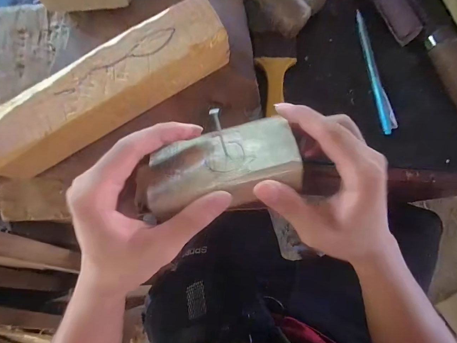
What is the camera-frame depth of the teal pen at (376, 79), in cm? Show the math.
Opposite edges: (356, 10), (392, 132)
Actual span across the line of sight ≈ 13.2 cm
Span in pixels = √((392 - 356)² + (132 - 10)²) = 127 px
Focal length ≈ 270 px
Distance = focal length × actual span / span in pixels = 270 × 13.2 / 127 = 28.1 cm
